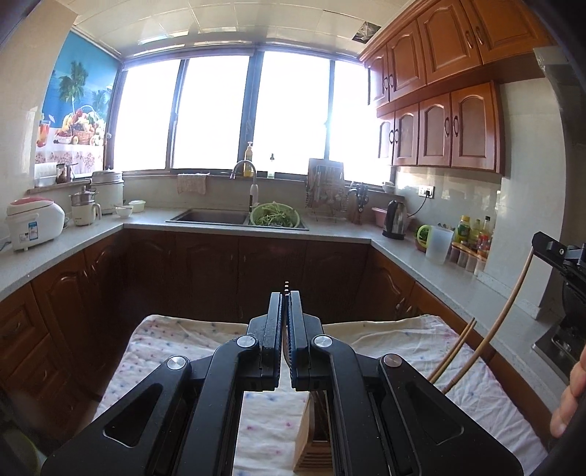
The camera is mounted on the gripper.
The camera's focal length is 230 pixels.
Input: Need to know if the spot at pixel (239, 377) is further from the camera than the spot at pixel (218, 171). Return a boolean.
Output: False
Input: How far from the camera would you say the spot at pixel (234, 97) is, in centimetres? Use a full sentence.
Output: The distance between the lens and the spot at pixel (234, 97) is 161 cm.
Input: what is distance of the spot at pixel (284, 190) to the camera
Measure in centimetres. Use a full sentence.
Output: The spot at pixel (284, 190) appears at a camera distance of 163 cm.
